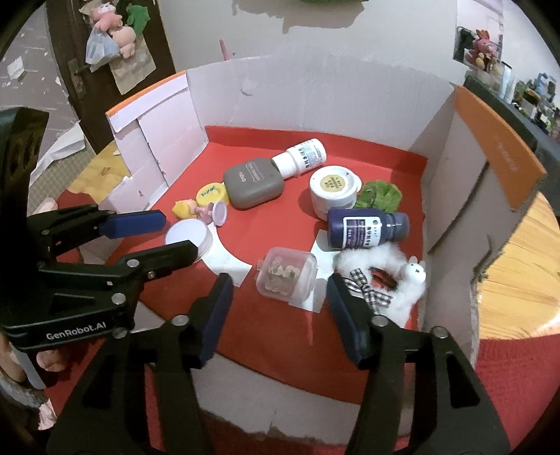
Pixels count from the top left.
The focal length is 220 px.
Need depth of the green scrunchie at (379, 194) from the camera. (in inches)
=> 5.7 inches.
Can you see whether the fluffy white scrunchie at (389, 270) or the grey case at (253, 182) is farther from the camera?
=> The grey case.
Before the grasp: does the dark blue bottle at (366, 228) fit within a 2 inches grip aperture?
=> Yes.
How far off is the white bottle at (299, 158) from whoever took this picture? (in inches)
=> 7.4 inches.
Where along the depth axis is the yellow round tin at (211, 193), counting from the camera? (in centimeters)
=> 18.6 centimeters.
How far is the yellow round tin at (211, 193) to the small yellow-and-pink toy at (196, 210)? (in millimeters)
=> 23 millimeters.
